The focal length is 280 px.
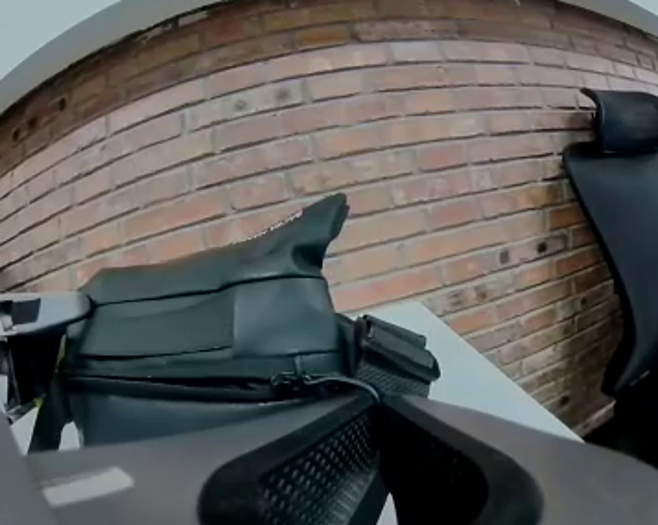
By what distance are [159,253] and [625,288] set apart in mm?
958

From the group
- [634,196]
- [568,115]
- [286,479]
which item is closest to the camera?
[286,479]

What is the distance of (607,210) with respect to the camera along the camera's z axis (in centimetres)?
39.5

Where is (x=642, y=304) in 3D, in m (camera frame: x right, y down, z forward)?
(0.617, 0.092, 0.344)

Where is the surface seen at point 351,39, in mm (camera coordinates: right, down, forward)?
(27, -469, 498)

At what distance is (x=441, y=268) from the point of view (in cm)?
54.8

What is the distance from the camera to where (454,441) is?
7.1cm

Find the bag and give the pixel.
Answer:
(196, 330)

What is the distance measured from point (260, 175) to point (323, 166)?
12.4 cm

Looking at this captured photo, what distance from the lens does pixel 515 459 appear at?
0.185ft

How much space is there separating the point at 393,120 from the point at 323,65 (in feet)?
0.611

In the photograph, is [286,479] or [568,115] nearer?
[286,479]

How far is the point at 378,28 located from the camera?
49.2 centimetres

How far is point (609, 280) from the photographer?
53.1 cm

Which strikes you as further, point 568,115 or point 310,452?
point 568,115

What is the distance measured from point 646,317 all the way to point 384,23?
2.775 ft

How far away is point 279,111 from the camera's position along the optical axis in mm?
524

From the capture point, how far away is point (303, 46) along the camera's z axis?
50.4 centimetres
